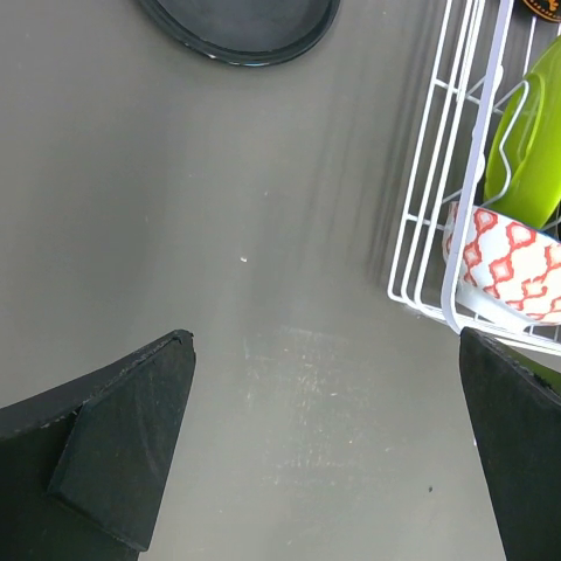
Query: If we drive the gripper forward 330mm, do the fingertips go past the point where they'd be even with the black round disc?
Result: Yep
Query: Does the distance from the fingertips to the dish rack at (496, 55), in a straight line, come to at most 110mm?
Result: Nope
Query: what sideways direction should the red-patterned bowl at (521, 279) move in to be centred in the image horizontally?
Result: Left
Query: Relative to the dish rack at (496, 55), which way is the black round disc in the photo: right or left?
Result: Left
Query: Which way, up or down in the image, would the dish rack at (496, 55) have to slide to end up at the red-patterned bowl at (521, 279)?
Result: Down
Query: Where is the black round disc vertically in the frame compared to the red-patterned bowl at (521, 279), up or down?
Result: Up
